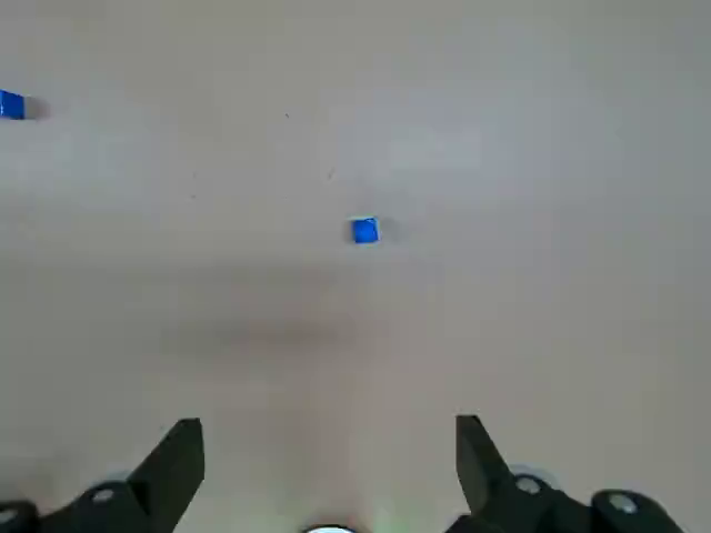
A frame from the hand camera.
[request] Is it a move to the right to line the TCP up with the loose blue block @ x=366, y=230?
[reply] yep
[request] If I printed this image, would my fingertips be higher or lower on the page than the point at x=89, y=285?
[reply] Lower.
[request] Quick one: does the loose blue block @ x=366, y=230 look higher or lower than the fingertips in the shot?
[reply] Higher.
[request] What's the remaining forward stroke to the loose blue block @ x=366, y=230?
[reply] 0.418 meters forward.
